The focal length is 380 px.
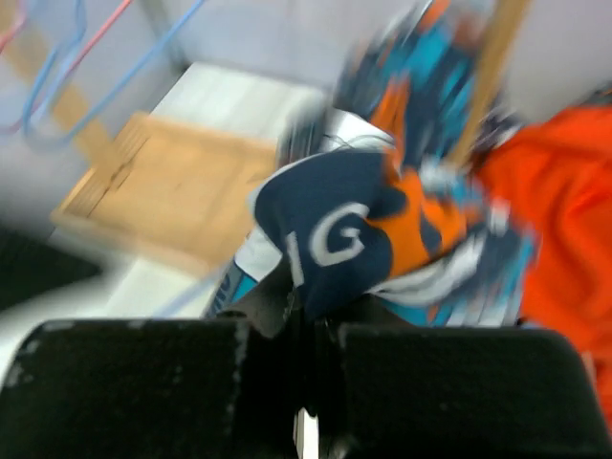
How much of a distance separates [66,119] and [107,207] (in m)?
0.16

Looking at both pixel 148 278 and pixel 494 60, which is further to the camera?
pixel 148 278

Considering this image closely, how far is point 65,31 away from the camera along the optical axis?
581 mm

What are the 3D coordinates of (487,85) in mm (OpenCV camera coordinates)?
(119, -95, 244)

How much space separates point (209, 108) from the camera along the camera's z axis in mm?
739

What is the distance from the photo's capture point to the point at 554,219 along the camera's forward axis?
15.71 inches

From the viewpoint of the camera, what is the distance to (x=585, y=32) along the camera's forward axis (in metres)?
0.47

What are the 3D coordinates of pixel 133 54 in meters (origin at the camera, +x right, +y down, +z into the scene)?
(-0.337, -0.335, 0.709)

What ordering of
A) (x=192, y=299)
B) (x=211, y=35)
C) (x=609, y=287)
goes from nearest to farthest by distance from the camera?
(x=609, y=287) < (x=192, y=299) < (x=211, y=35)

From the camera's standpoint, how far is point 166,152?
0.68 metres

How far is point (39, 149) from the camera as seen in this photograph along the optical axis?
58.7cm

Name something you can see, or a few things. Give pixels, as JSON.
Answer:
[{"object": "navy-and-orange cloth", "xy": [355, 230]}]

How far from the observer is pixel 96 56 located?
0.64 meters

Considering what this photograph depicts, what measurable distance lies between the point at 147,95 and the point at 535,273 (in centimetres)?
76.6

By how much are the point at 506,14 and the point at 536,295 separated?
12.06 inches

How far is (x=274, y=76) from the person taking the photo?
71.0cm

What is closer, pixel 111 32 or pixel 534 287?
pixel 534 287

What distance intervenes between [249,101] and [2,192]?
0.44m
